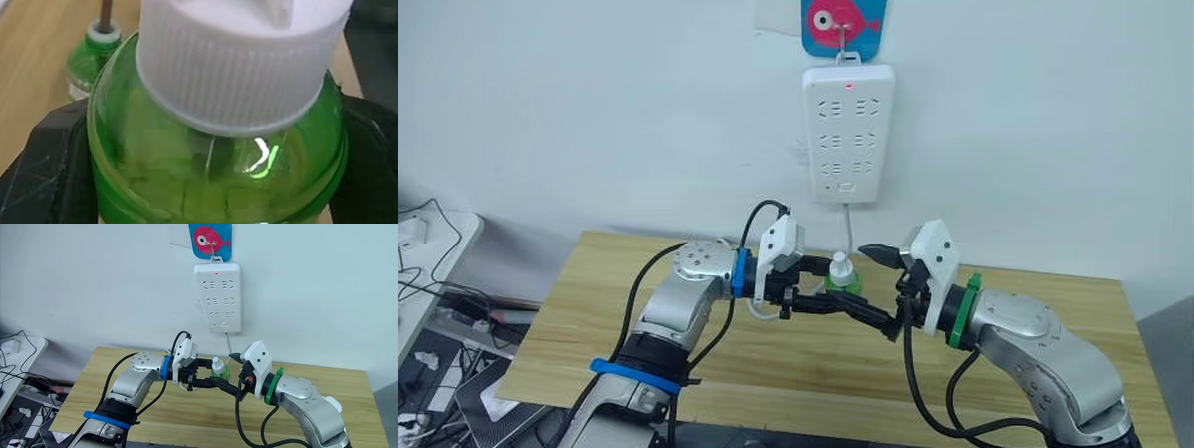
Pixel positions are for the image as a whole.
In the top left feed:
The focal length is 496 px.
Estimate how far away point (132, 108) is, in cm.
7.0
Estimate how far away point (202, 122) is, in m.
0.063
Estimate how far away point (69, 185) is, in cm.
6.6
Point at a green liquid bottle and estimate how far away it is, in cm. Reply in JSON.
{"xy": [222, 165], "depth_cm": 6.6}
